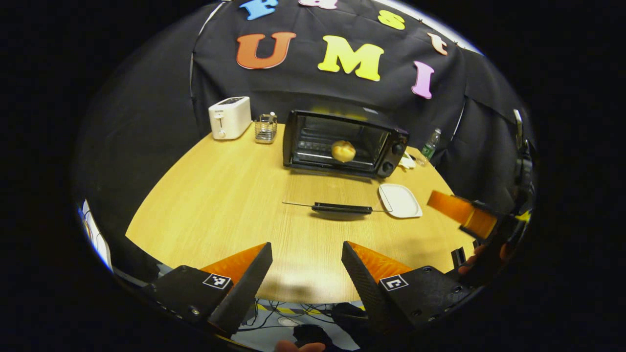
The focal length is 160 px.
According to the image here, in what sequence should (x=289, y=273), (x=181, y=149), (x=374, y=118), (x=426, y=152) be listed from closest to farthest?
(x=289, y=273), (x=374, y=118), (x=426, y=152), (x=181, y=149)

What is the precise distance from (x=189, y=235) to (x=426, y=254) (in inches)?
21.06

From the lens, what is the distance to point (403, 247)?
28.1 centimetres

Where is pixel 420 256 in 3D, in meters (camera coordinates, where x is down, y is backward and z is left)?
(0.204, -0.259, -0.254)

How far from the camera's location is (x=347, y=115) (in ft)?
1.121

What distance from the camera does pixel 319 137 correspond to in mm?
516

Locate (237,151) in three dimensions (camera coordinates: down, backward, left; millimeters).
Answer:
(-108, -468, 248)

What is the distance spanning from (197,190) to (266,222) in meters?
0.207

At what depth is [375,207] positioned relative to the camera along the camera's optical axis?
1.196 feet

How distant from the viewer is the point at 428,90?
22.04 inches

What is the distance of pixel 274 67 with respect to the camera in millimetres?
548

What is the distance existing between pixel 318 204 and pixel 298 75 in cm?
69.3

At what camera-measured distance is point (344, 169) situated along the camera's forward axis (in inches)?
17.04

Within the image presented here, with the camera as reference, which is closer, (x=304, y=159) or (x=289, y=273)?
(x=289, y=273)

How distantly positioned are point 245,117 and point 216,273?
25.62 inches

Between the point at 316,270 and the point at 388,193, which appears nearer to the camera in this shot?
the point at 316,270

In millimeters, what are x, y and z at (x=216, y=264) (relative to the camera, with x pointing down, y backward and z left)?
(73, -85, 72)

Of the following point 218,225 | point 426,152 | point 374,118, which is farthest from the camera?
point 426,152

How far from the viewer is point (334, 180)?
424 mm

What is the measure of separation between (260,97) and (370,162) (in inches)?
25.21

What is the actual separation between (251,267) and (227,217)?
235 millimetres

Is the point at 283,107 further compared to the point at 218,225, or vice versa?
the point at 283,107

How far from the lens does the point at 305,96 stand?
2.188ft
